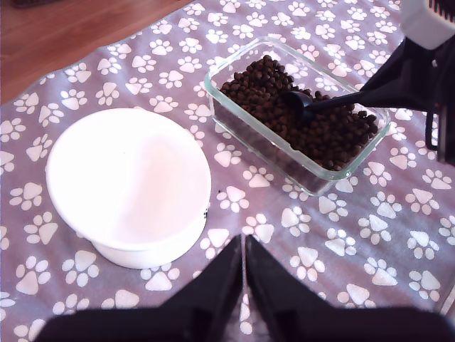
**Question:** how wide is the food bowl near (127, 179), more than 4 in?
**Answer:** yes

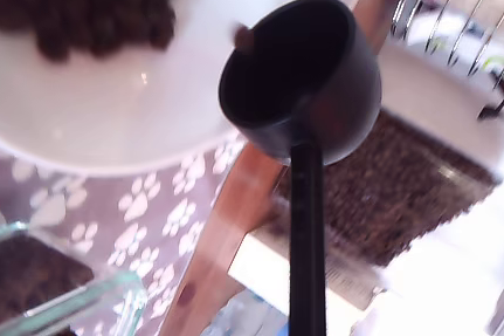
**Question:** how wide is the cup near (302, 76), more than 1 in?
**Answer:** yes

